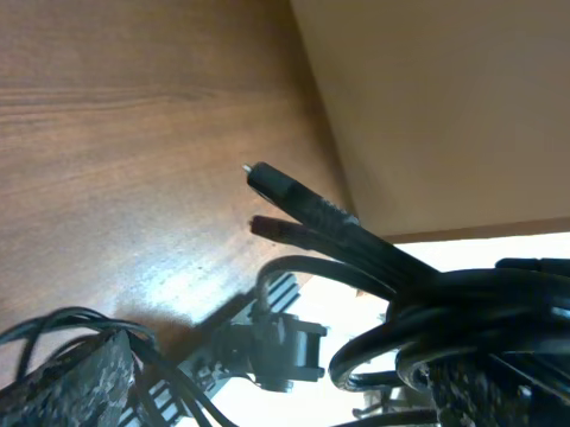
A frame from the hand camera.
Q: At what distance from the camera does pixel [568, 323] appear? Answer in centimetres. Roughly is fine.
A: 8 cm
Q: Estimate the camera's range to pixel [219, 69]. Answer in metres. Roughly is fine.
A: 0.66 m
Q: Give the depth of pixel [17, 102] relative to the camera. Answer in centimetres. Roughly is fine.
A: 40 cm
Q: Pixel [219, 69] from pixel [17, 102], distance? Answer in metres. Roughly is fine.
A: 0.33 m
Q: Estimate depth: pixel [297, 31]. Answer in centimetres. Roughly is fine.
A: 90 cm
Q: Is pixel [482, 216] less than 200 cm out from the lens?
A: yes
